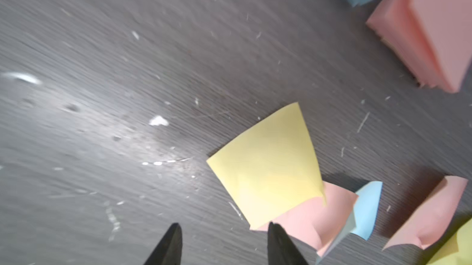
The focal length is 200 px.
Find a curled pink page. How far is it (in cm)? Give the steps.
Position in the image: (315, 222)
Endpoints: (296, 238), (337, 186)
Size in pixels = √((337 - 296)² + (238 - 186)²) = 66 px
True size ≈ 5.6 cm
Distance = focal length · true size / size in pixels = 200 · 5.6 / 66 = 17.0 cm
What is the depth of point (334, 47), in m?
0.138
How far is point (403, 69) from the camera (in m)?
0.151
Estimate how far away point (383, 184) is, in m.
0.179
